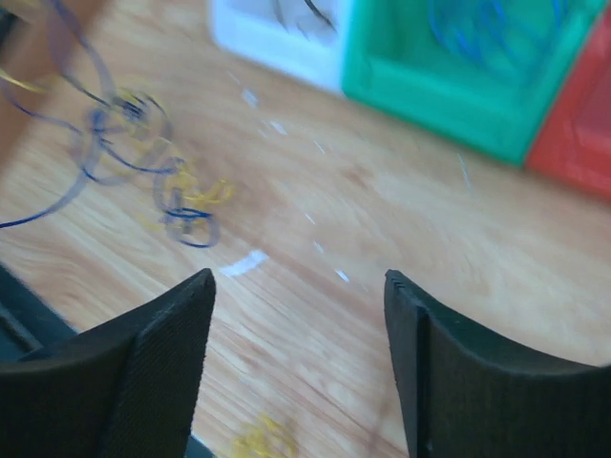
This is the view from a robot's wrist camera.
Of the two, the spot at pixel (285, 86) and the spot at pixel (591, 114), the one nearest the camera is the spot at pixel (591, 114).
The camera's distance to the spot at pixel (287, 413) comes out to 25.2 centimetres.
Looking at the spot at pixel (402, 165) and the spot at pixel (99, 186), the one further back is the spot at pixel (99, 186).
